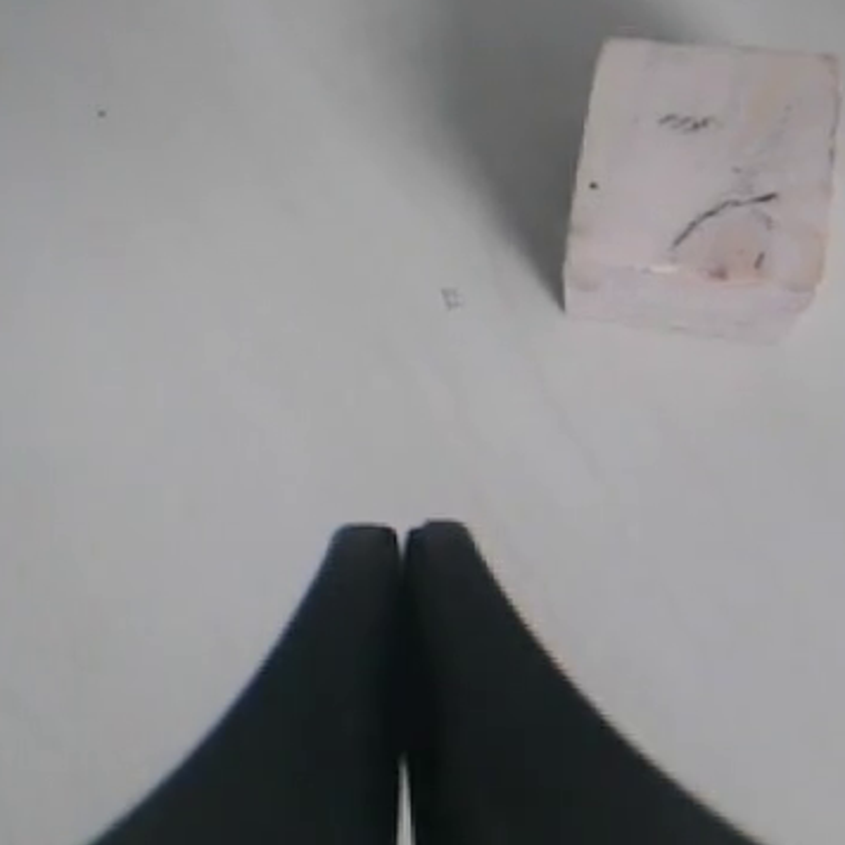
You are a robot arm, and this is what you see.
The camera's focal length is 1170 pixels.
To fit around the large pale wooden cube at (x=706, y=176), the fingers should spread 0.040 meters.
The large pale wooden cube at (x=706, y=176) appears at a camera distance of 0.191 meters.
